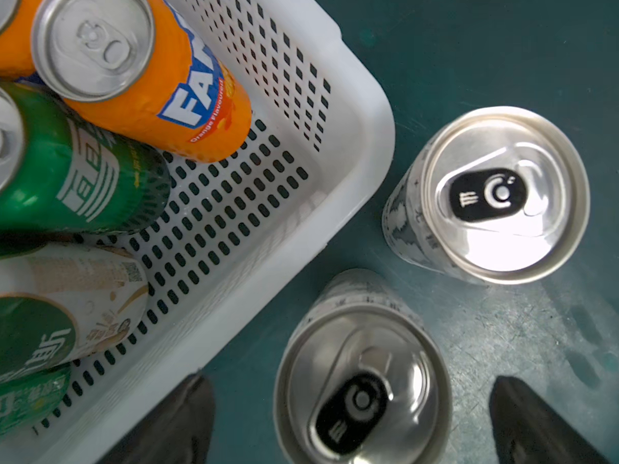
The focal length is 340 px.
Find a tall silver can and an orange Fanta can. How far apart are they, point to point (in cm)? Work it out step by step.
Tall silver can: at (363, 401), depth ≈ 10.3 cm
Orange Fanta can: at (120, 54), depth ≈ 14.6 cm
Difference in the image plane ≈ 15.3 cm
Depth difference = 14.6 - 10.3 = 4.3 cm
Total distance = sqrt(difference in the image plane^2 + depth difference^2) = sqrt(15.3^2 + 4.3^2) = 15.9 cm
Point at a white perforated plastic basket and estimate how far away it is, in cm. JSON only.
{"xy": [257, 210], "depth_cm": 25.2}
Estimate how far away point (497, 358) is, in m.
0.242
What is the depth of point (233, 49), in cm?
23.6
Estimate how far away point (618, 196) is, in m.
0.254
